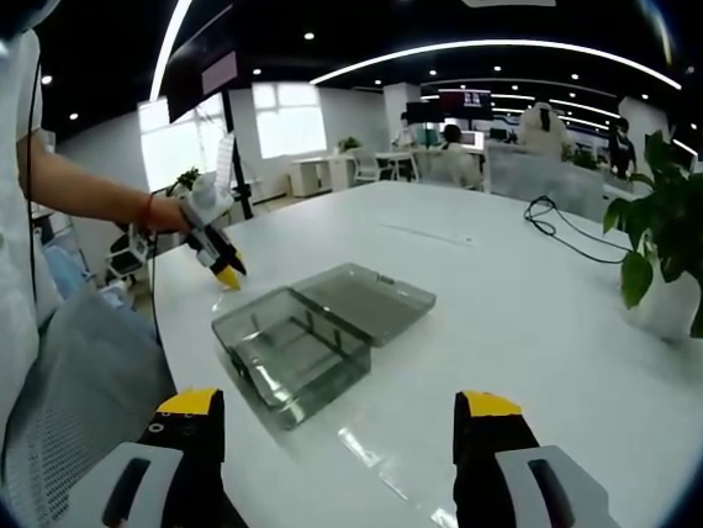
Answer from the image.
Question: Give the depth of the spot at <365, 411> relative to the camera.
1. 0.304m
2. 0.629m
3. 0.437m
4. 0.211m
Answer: 4.

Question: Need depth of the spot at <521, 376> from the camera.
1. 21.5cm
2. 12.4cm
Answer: 1.

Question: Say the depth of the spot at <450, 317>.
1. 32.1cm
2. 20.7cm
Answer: 1.

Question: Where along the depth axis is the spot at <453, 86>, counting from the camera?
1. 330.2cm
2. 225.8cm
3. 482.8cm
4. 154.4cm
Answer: 3.

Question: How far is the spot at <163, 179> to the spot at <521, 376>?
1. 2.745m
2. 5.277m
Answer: 2.

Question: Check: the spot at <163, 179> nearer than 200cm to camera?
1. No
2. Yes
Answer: 1.

